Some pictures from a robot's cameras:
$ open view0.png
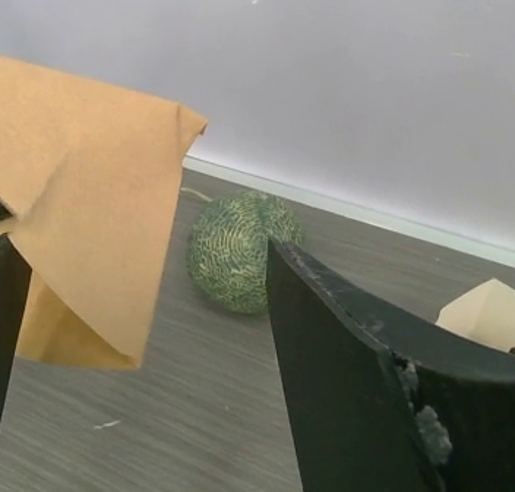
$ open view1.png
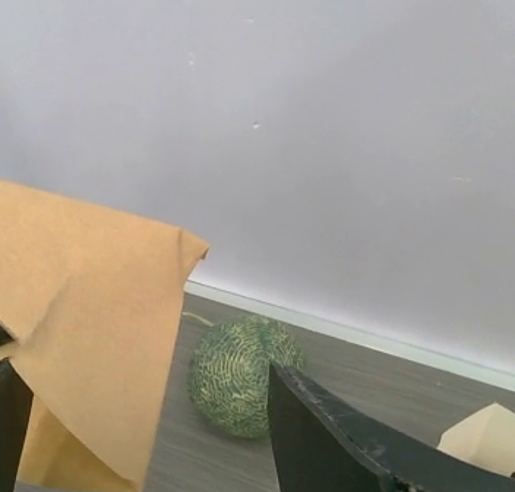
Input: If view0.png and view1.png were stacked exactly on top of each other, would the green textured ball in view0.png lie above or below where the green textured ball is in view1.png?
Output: Above
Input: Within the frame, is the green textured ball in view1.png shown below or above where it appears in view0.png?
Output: Below
